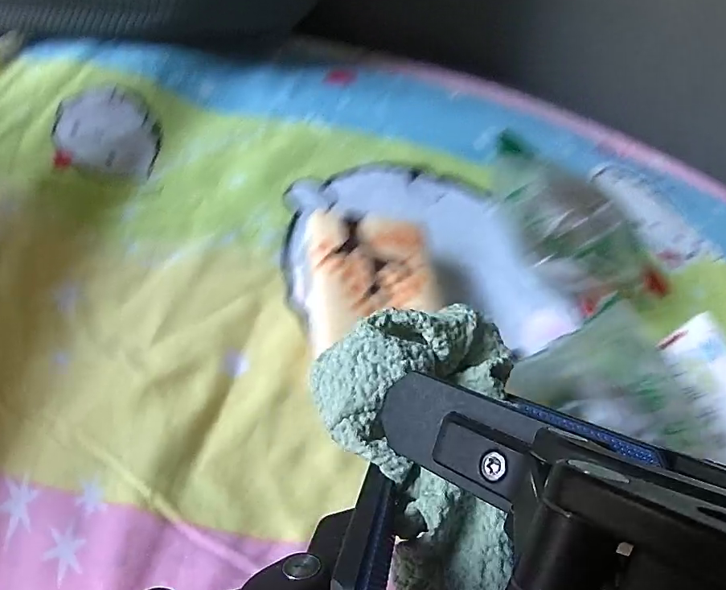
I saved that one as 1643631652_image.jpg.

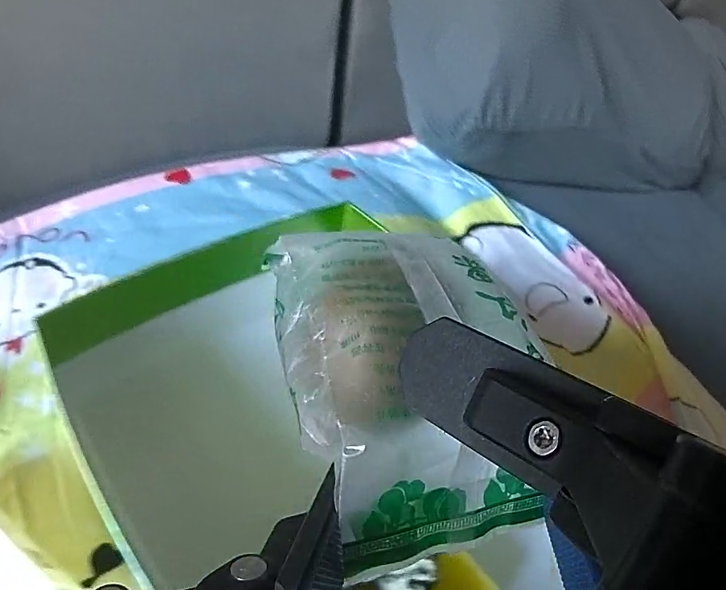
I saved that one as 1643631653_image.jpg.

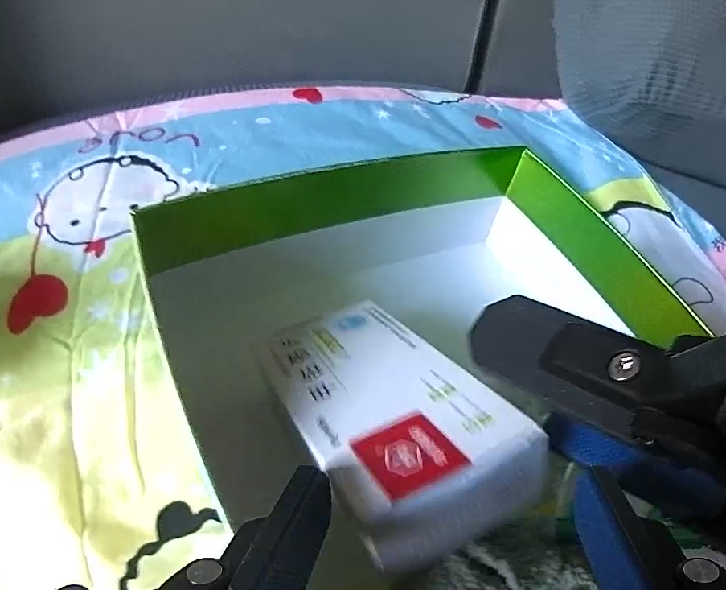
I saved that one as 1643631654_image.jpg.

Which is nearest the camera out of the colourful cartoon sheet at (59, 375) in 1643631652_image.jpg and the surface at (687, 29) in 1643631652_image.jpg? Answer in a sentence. That's the colourful cartoon sheet at (59, 375) in 1643631652_image.jpg.
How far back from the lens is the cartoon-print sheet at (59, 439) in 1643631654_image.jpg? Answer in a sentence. I'd estimate 184 mm.
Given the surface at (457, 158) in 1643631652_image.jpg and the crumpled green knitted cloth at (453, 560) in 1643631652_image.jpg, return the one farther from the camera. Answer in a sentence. The surface at (457, 158) in 1643631652_image.jpg sits farther back.
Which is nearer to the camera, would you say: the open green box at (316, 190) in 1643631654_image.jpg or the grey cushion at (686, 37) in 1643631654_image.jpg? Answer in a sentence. That's the open green box.
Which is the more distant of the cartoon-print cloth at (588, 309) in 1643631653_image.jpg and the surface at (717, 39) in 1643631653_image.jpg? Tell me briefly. Probably the surface at (717, 39) in 1643631653_image.jpg.
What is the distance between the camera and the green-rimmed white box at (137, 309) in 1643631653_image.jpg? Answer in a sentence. It's 248 mm away.
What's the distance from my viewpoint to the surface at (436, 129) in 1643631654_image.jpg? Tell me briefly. Maybe 403 mm.
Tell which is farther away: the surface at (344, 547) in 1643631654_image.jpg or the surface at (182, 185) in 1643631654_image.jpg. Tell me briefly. Farther: the surface at (182, 185) in 1643631654_image.jpg
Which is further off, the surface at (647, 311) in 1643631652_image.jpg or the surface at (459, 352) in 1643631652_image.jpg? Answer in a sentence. My answer is the surface at (647, 311) in 1643631652_image.jpg.
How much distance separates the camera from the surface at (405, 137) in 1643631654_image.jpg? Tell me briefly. Roughly 386 mm.
